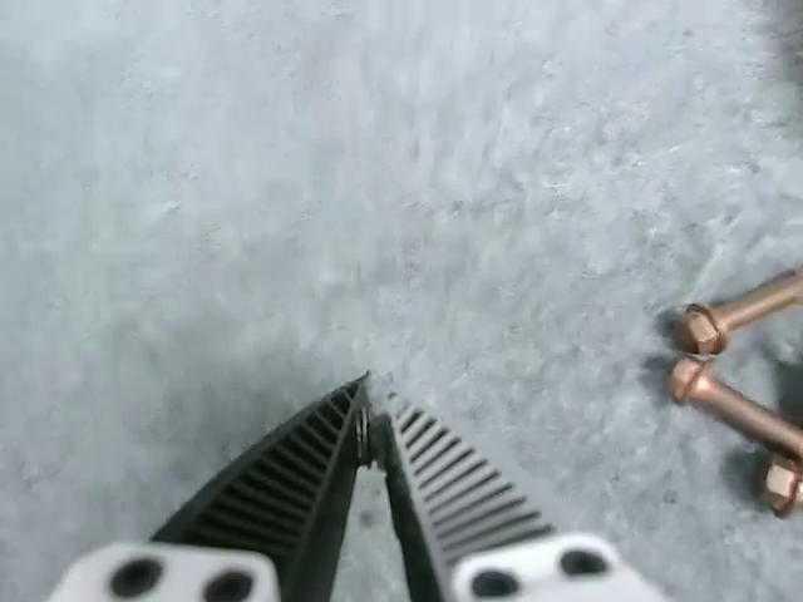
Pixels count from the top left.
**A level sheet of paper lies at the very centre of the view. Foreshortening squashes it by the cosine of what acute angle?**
roughly 31°

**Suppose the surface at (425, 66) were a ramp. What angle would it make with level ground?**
roughly 0°

